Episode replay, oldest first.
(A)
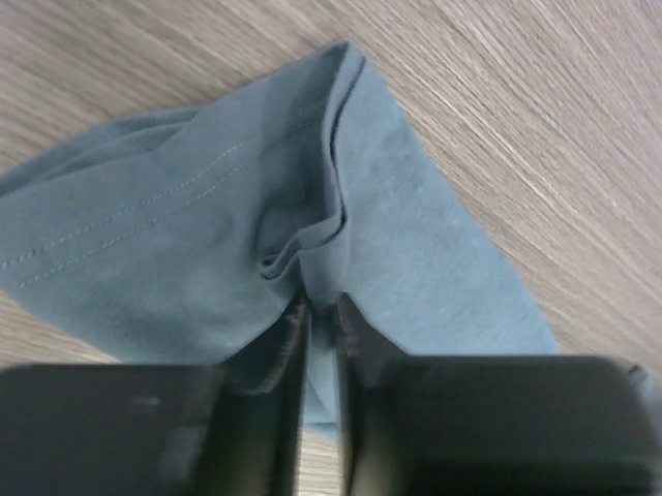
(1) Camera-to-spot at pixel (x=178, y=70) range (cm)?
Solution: Around 13.7 centimeters.
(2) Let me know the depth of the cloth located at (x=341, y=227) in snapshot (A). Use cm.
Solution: Around 16.1 centimeters.
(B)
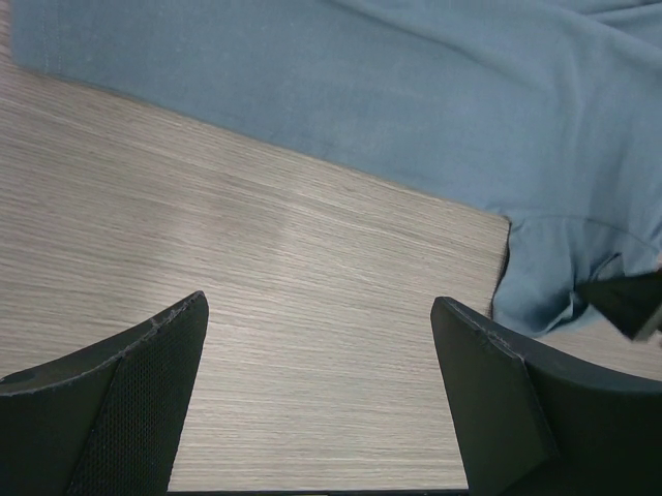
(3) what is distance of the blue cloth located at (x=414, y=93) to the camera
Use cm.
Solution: Around 31.1 centimeters.
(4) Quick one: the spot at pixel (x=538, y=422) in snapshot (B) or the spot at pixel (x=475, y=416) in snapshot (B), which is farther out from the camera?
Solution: The spot at pixel (x=475, y=416) in snapshot (B).
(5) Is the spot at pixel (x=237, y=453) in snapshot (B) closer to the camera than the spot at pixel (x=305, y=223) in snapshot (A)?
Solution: No.
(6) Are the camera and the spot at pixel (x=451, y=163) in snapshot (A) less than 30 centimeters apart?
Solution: Yes.
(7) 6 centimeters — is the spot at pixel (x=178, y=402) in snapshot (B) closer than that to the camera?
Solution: No.
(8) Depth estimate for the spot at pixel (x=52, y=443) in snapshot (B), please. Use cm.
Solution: Around 6.3 centimeters.
